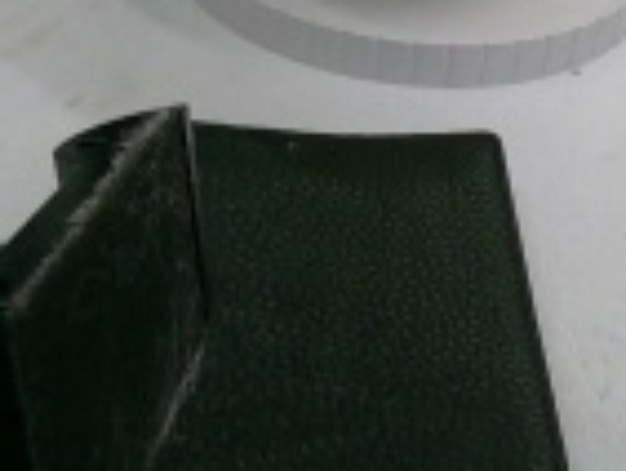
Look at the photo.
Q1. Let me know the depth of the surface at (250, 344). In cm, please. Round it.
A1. 20 cm.

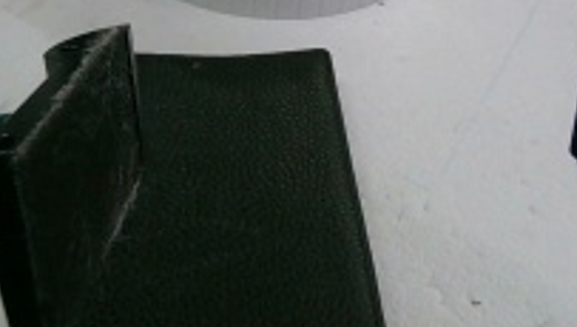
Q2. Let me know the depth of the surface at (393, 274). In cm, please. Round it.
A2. 20 cm.

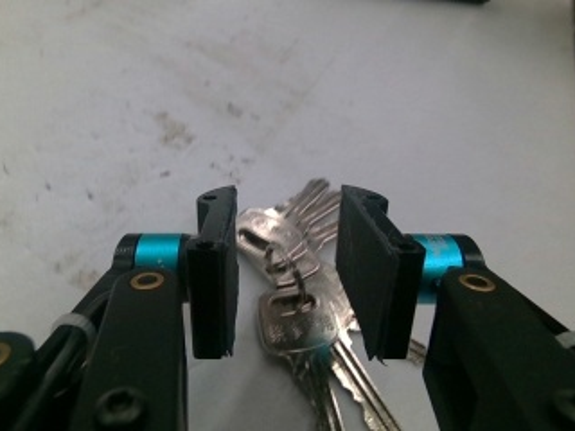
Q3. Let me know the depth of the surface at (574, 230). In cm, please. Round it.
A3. 19 cm.

